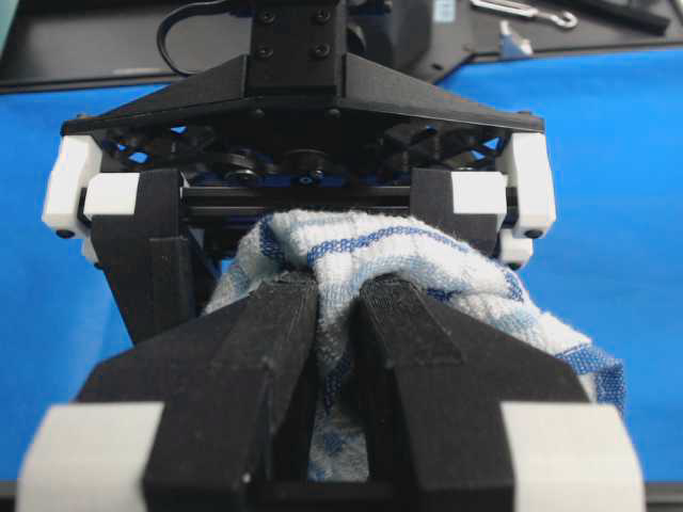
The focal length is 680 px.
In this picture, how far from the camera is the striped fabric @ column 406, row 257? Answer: 0.126 m
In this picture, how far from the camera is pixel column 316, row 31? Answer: 0.190 m
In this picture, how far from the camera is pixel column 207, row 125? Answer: 0.192 m
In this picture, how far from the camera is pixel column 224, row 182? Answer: 0.198 m
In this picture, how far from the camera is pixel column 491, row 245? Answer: 0.176 m
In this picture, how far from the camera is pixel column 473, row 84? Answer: 0.617 m
